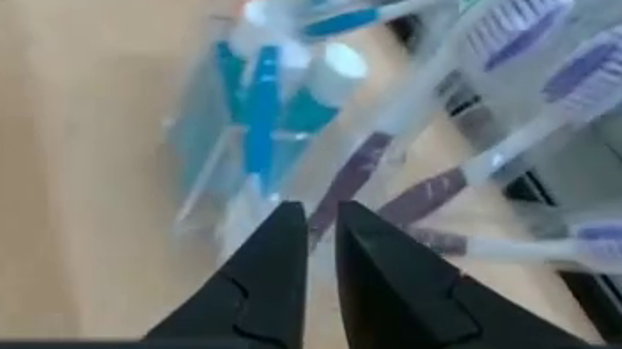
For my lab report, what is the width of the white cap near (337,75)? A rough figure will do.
2 cm
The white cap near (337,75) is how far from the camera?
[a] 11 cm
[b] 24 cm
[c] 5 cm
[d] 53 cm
[b] 24 cm
